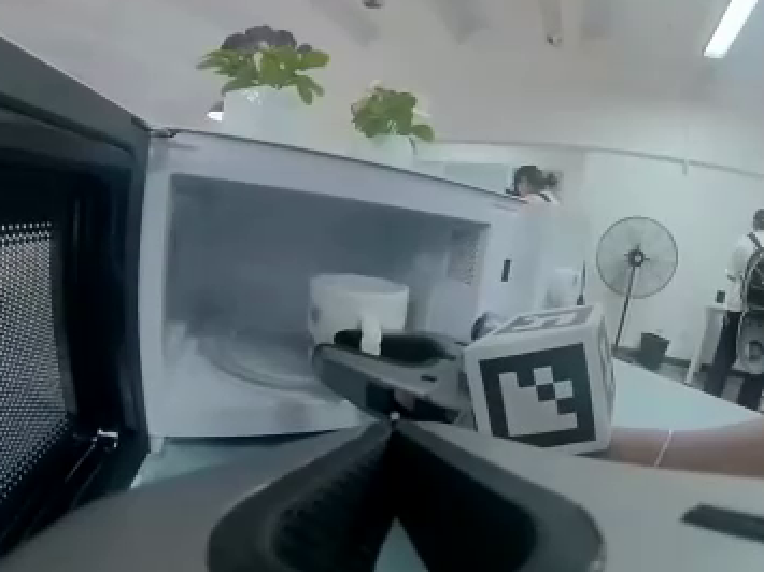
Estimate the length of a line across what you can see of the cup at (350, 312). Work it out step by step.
Actual size ≈ 9.2 cm
Edges: (308, 306), (406, 320)
Apparent size = √((406 − 308)² + (320 − 306)²) = 99 px
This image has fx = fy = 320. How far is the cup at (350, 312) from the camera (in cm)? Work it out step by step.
Depth = focal length × actual size ÷ apparent size = 320 × 9.2 ÷ 99 = 29.7 cm
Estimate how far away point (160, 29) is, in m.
3.38
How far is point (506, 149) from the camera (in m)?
3.67
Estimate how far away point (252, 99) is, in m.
0.29
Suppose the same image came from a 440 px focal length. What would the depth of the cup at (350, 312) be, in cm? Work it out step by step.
Depth = focal length × actual size ÷ apparent size = 440 × 9.2 ÷ 99 = 40.9 cm
